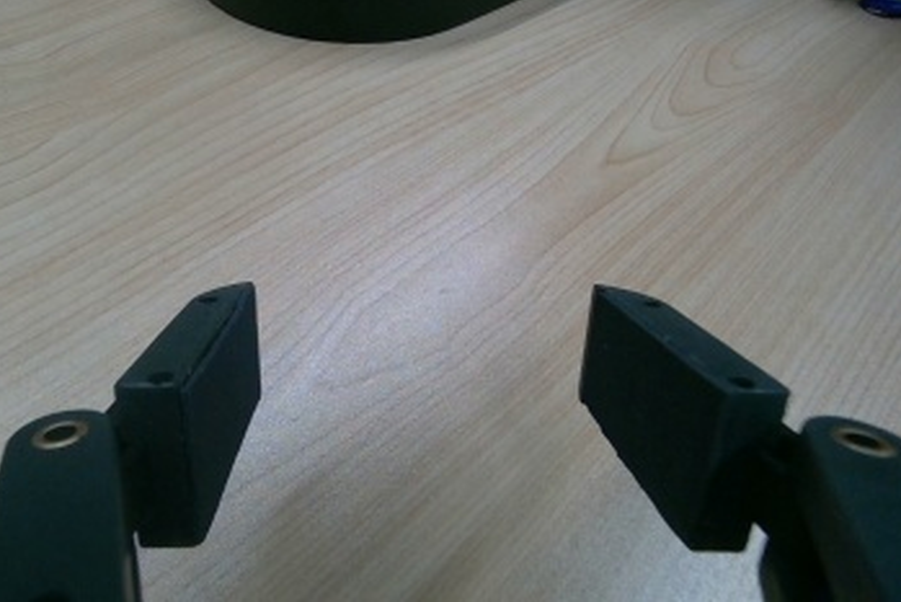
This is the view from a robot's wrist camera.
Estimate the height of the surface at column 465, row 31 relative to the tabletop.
Roughly 0mm.
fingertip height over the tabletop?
Roughly 28mm.
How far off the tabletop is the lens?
Roughly 123mm.
